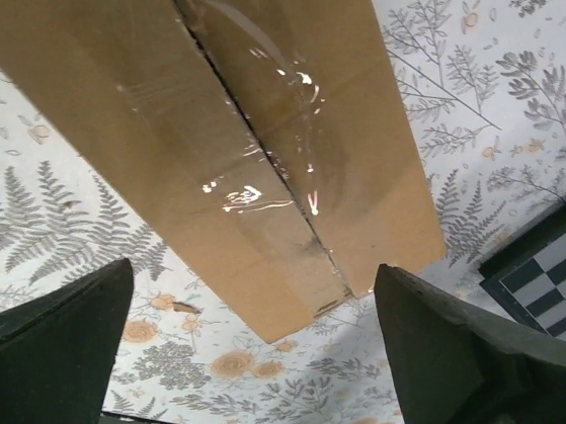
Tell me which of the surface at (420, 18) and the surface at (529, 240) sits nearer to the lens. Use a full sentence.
Measured from the camera, the closer of the surface at (420, 18) and the surface at (529, 240) is the surface at (420, 18).
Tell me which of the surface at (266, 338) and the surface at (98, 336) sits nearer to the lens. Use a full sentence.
Measured from the camera, the closer of the surface at (266, 338) and the surface at (98, 336) is the surface at (98, 336).
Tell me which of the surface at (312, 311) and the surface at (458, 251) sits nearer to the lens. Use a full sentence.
Measured from the camera, the closer of the surface at (312, 311) and the surface at (458, 251) is the surface at (312, 311).
